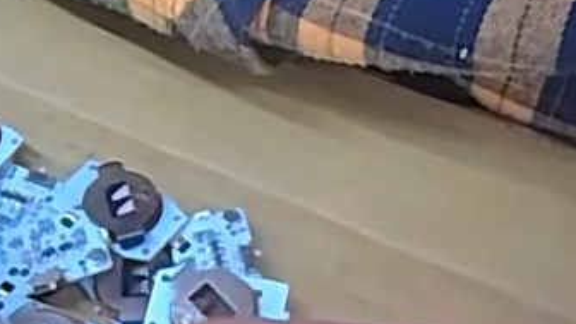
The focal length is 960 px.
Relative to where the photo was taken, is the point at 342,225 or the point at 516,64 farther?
the point at 342,225

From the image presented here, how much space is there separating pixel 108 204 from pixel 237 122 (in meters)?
0.041

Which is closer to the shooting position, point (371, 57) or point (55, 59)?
point (371, 57)

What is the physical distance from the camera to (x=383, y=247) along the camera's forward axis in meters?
0.219

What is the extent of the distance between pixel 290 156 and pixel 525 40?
0.232 ft

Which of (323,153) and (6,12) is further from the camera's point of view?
(6,12)

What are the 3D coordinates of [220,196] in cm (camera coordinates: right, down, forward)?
(-1.6, 0.8, 22.6)

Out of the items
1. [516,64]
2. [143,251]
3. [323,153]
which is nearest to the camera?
[516,64]

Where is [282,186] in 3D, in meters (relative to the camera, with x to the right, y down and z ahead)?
(-0.001, 0.006, 0.229)

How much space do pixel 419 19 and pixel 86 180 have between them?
85 mm

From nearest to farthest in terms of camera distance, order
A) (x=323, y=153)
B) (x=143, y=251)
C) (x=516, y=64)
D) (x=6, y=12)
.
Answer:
(x=516, y=64), (x=143, y=251), (x=323, y=153), (x=6, y=12)

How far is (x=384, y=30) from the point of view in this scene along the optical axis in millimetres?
201

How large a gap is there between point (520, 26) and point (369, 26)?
33mm

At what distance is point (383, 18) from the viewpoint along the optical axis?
7.92 inches

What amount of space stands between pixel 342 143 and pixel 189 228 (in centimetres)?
4.5

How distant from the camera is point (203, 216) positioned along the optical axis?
219 millimetres

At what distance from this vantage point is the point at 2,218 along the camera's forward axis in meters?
0.223

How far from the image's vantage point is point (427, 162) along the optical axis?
9.15 inches

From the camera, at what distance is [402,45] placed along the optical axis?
0.657 ft

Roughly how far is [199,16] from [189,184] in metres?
0.039

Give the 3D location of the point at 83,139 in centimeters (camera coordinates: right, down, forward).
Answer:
(-5.1, -0.6, 24.0)

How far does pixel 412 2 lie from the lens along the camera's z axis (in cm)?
19.8

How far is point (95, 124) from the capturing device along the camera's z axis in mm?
243
